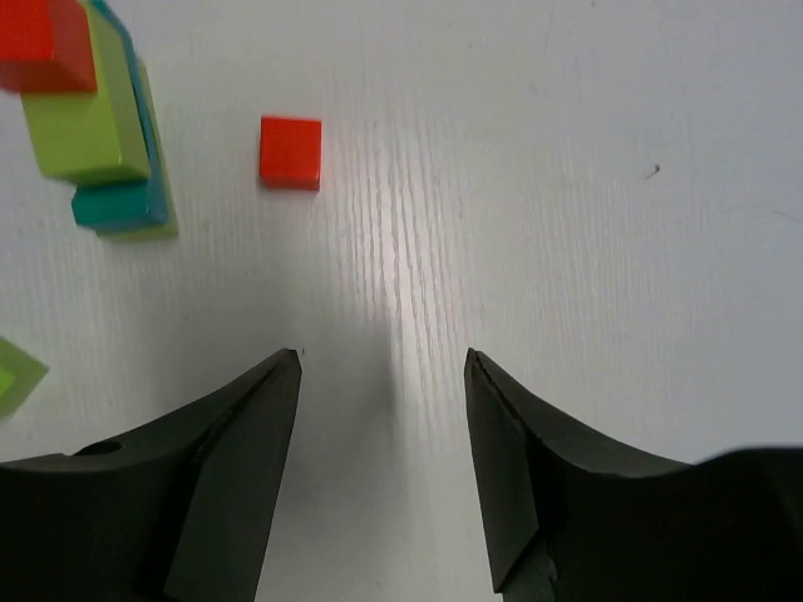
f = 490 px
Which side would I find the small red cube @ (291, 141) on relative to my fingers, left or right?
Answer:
left
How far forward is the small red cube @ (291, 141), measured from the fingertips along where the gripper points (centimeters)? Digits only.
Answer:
10.0
